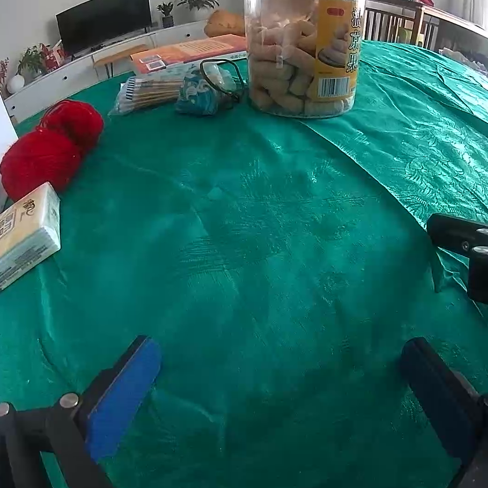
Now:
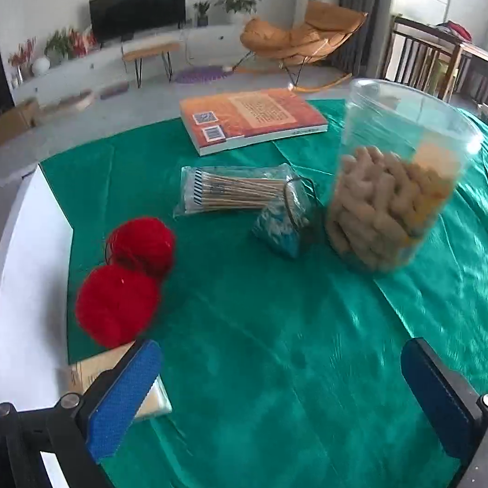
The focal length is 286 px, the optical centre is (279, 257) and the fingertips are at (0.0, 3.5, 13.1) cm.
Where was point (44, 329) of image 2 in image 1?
out of view
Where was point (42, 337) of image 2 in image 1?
out of view
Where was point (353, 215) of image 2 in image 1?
[262, 59]
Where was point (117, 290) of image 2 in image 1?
[36, 145]
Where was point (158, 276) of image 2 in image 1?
[80, 144]
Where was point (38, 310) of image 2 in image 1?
out of view
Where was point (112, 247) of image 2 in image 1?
[42, 121]
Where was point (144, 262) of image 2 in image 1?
[67, 127]
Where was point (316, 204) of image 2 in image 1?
[243, 86]
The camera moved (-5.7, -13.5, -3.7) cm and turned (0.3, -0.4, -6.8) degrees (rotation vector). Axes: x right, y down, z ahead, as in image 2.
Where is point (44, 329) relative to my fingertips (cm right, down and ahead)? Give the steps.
Match in image 1: out of view, so can't triangulate
Depth ≈ 16.6 cm
Right of the camera ≈ -18.9 cm
Down from the camera ≈ 5.8 cm
Offset = (right, down, depth) - fingertips = (-18.9, 5.8, 16.6) - (0.0, 3.5, 13.1) = (-18.9, 2.3, 3.5) cm
Between the fingers? no
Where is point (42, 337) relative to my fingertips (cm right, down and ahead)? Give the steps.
Match in image 1: out of view, so can't triangulate
Depth ≈ 16.0 cm
Right of the camera ≈ -18.6 cm
Down from the camera ≈ 6.3 cm
Offset = (right, down, depth) - fingertips = (-18.6, 6.3, 16.0) - (0.0, 3.5, 13.1) = (-18.6, 2.8, 2.9) cm
Between the fingers? no
